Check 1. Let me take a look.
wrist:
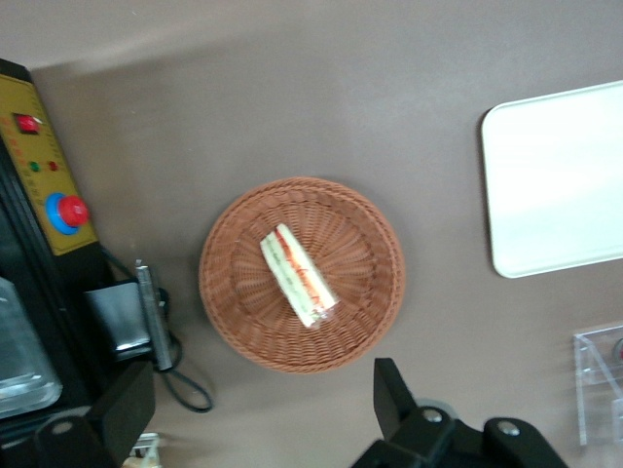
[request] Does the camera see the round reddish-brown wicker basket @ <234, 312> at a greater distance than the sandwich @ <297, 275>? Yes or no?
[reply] yes
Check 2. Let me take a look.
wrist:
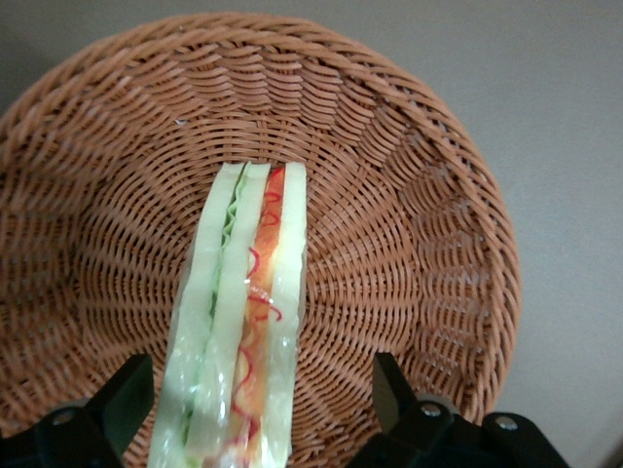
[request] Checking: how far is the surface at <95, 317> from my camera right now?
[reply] 9.3 inches
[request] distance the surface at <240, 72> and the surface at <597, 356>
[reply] 11.7 inches
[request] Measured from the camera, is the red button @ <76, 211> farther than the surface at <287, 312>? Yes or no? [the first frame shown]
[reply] no
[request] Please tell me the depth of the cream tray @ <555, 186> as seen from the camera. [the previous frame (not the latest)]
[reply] 22.4 inches
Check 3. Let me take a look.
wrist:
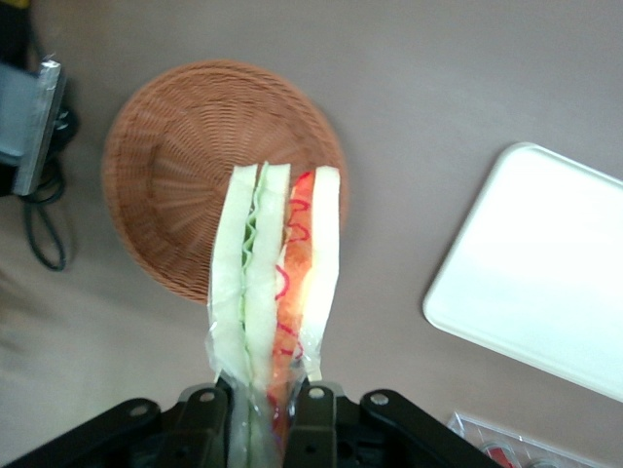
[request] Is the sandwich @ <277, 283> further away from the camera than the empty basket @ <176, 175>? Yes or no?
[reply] no
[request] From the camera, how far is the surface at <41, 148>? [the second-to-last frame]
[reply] 7.3 inches
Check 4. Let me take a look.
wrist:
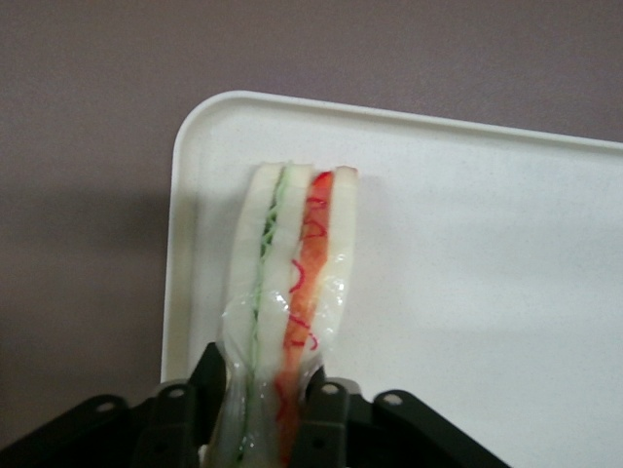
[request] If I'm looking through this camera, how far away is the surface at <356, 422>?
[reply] 4.2 inches
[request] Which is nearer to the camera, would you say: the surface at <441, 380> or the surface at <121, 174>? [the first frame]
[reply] the surface at <121, 174>
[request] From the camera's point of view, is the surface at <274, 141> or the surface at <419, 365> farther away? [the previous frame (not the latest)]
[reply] the surface at <419, 365>
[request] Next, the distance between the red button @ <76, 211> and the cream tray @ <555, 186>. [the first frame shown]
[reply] 27.1 inches
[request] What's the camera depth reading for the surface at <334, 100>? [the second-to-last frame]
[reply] 18.1 inches
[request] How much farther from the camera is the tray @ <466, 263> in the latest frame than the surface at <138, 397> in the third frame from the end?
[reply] 3.1 inches
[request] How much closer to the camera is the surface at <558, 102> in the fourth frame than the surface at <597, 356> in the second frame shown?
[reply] 2.4 inches
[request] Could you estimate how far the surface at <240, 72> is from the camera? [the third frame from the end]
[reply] 7.6 inches
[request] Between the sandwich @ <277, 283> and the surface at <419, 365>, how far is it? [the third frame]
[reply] 19.3 inches
